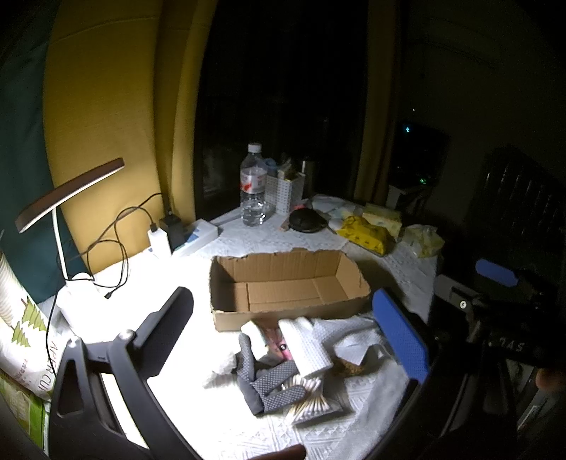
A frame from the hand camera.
Q1. When you look at this picture and think about how far things are from the camera, which would you say is nearer, the surface at <137, 140> or the surface at <260, 367>?
A1. The surface at <260, 367>.

Q2. Depth estimate for the surface at <248, 208>, please. Roughly is fine.
A2. About 0.58m.

Q3. Quick check: how far is the surface at <137, 140> from the surface at <364, 133>? Roughly is fine.
A3. About 0.87m.

Q4. Which is closer: the surface at <127, 134>, the surface at <364, 133>?
A4. The surface at <127, 134>.

